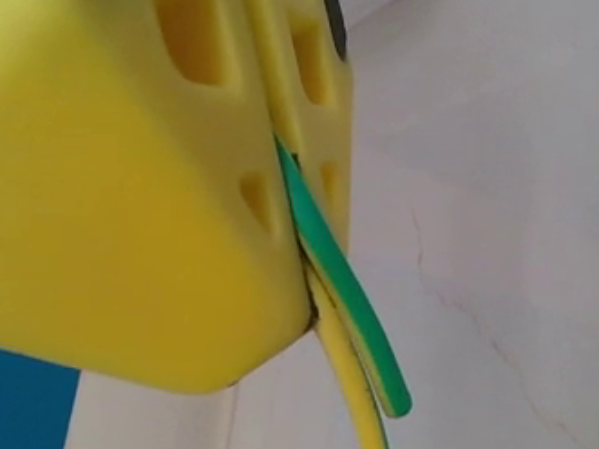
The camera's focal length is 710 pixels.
Depth to the spot at pixel x=516, y=60, please. Answer in inches. A rough figure will do.
Answer:
17
Report the depth value at the spot at pixel x=549, y=241. Answer in inches. A rough figure will do.
Answer:
15
Tell me by how much the spot at pixel x=520, y=95 is farther from the camera than the spot at pixel x=306, y=183. Answer in inches. A rough figure will do.
Answer:
14
